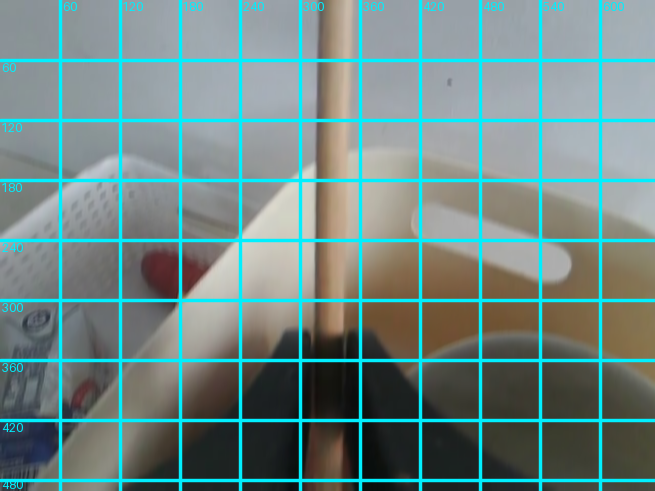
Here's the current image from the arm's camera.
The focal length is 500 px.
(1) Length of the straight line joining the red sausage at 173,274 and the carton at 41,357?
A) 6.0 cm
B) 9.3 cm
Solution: B)
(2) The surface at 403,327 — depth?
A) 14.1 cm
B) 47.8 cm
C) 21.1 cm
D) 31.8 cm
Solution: D)
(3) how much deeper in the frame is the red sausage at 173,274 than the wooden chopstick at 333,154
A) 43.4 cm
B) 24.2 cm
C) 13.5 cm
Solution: B)
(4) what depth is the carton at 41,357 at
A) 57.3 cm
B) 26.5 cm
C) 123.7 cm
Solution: B)
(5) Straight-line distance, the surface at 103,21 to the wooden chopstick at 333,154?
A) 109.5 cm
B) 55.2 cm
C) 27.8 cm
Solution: C)
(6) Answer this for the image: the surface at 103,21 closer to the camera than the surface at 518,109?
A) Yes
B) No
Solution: B)
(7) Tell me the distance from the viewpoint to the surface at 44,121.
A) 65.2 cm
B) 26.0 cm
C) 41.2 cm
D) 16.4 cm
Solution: C)
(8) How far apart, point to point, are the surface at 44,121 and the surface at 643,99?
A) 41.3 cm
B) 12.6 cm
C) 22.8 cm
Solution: A)
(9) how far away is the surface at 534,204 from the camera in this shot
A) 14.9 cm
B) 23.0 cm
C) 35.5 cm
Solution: B)
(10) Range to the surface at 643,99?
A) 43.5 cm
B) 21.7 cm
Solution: B)
